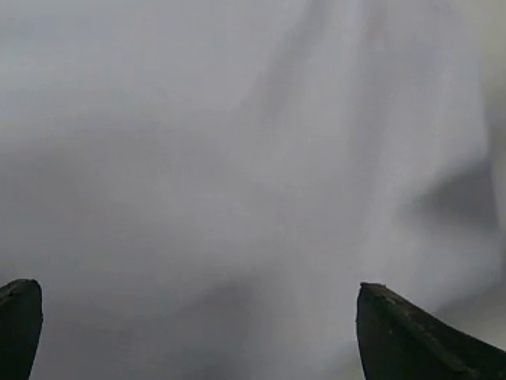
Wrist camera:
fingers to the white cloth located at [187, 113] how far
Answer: around 11.0 cm
